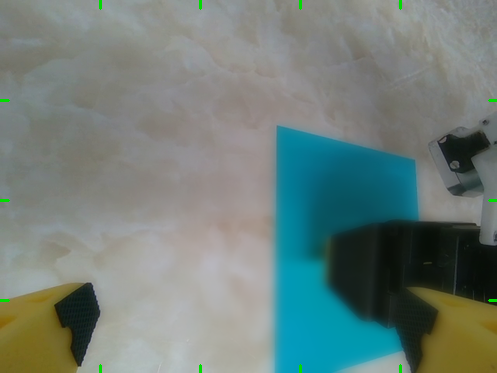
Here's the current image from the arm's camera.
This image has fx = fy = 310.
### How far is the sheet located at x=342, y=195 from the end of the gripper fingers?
194mm.

